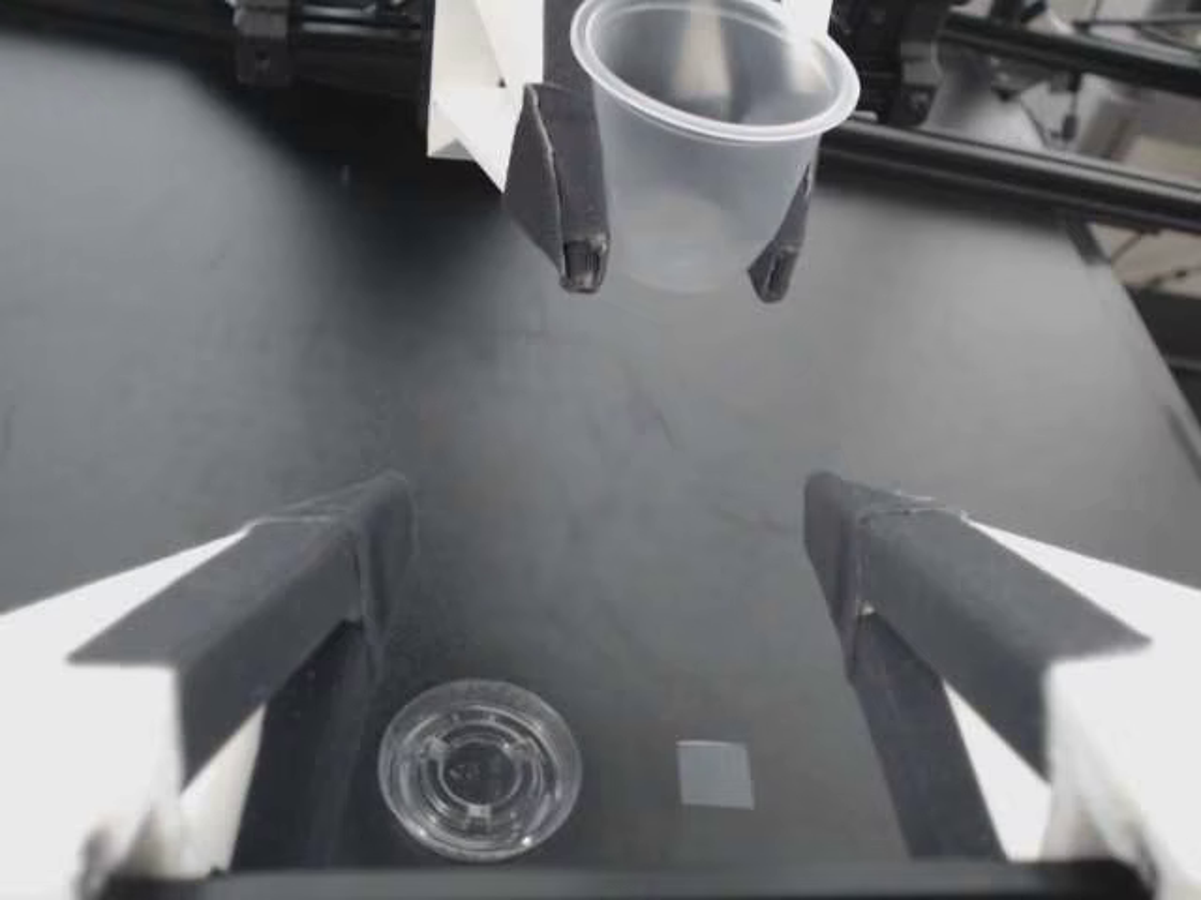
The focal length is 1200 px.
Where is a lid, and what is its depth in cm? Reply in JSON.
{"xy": [479, 769], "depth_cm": 28.8}
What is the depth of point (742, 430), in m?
0.400
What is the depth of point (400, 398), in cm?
37.4
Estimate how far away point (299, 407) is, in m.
0.361
